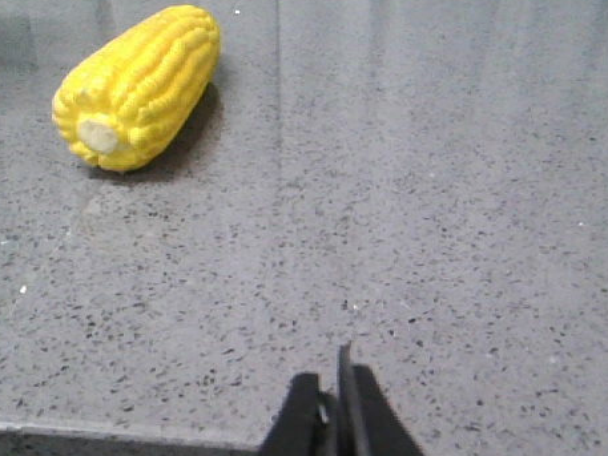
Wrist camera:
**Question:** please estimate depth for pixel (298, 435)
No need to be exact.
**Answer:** 89 millimeters or so.

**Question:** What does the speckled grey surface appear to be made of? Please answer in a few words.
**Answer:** Granite or similar stone

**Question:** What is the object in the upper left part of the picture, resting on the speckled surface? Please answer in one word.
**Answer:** Corn

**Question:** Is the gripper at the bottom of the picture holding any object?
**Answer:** No, it is not.

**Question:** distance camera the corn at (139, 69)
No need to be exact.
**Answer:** Maybe 291 millimeters.

